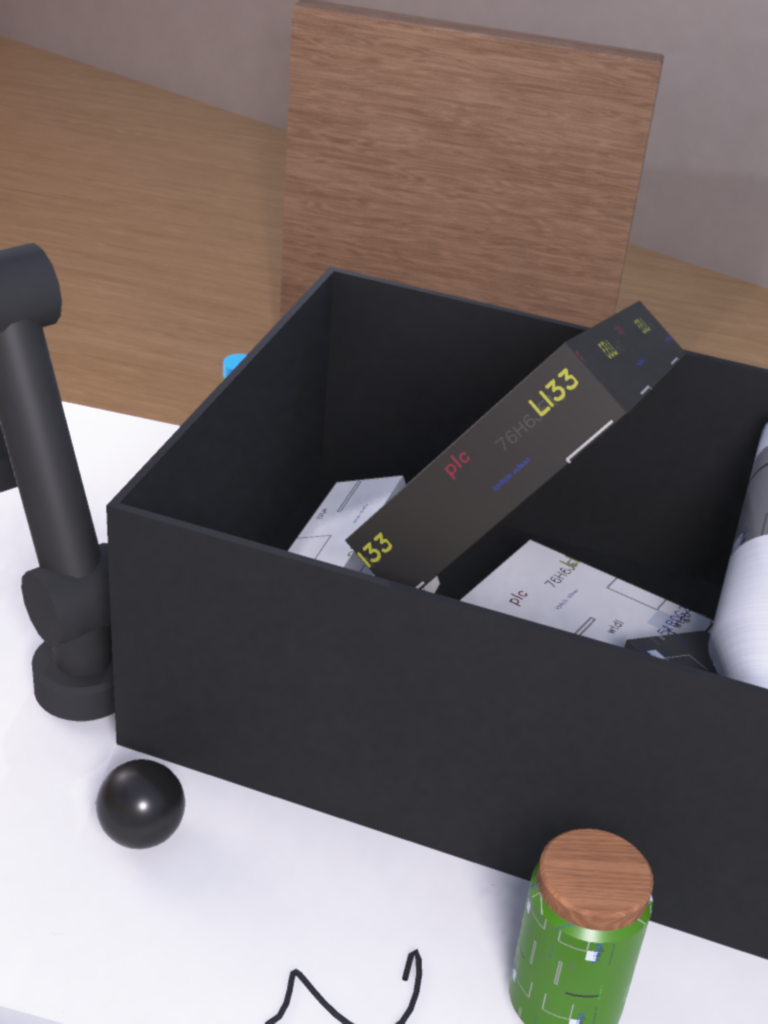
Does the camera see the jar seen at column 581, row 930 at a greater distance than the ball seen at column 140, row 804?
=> No
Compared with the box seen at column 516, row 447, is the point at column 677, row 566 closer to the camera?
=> No
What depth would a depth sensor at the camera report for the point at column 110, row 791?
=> 96.2 centimeters
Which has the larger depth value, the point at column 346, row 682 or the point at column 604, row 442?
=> The point at column 604, row 442
